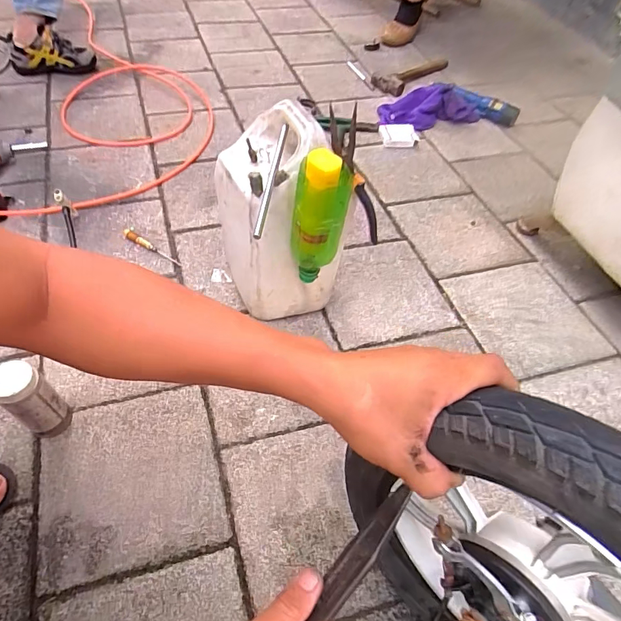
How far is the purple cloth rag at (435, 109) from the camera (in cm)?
119.0
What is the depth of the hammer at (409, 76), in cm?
134.6
